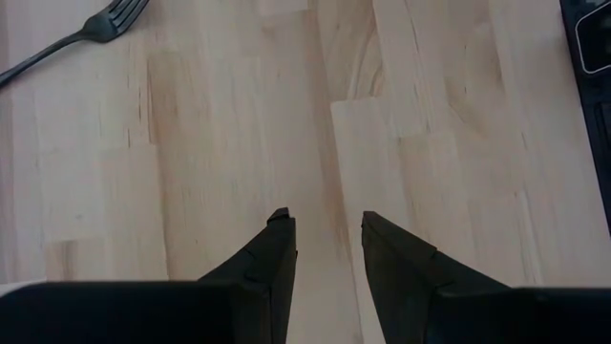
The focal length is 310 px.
The photo places the point at (x=141, y=102) at a depth of 24.1 cm.
From where the picture was taken, the point at (x=85, y=250) is about 23.0 cm away.
The camera sees the point at (x=180, y=239) at a depth of 23.1 cm.
From the lens, the point at (x=251, y=156) is about 23.7 cm away.
